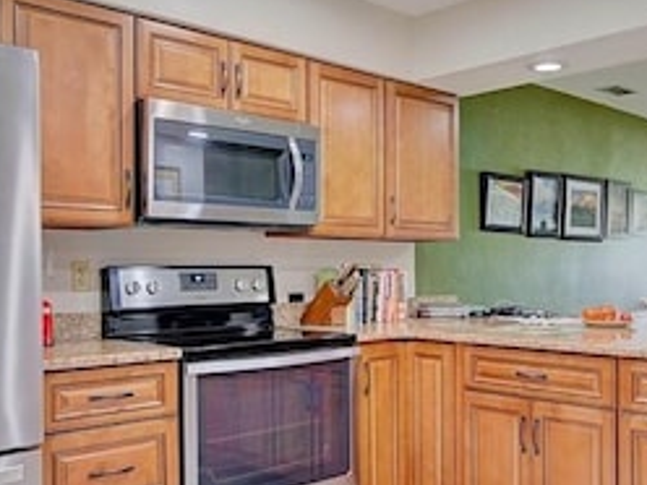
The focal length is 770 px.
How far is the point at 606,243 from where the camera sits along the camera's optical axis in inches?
227

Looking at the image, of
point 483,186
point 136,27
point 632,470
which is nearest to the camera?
point 632,470

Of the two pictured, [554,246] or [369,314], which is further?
[554,246]

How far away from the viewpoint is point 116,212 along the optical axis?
2826 mm

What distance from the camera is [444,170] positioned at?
396 centimetres

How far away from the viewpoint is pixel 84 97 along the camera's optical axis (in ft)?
9.11

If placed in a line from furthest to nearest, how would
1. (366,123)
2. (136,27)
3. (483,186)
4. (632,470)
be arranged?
(483,186)
(366,123)
(136,27)
(632,470)

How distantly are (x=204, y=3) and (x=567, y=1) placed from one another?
1.45m

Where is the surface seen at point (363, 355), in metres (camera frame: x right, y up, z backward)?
(0.18, -0.47, -3.18)

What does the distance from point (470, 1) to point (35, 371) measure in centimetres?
246

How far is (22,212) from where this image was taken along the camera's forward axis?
209cm

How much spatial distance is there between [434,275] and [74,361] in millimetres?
2312

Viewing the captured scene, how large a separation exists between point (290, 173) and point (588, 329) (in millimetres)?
1441

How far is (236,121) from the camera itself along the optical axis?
304 cm

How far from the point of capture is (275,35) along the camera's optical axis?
3.28 metres

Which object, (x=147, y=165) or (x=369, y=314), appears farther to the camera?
(x=369, y=314)

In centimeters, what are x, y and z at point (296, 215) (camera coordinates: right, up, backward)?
(-10, 11, -321)

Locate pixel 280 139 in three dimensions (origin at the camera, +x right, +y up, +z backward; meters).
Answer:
(-0.16, 0.42, -3.17)

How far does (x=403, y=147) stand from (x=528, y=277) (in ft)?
5.36

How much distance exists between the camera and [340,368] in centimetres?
304

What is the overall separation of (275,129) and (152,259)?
732 millimetres

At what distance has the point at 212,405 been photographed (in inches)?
106
